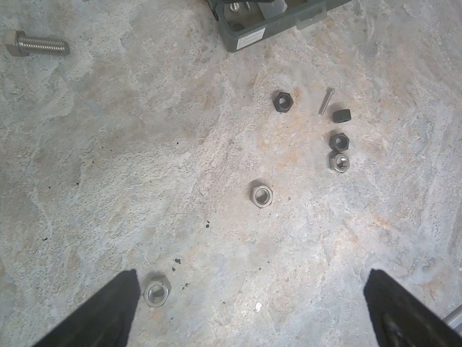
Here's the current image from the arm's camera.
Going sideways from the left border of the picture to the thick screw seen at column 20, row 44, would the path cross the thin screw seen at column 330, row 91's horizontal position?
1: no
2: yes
1
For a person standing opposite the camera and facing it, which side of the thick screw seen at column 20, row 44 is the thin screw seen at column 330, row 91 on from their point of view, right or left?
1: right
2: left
2
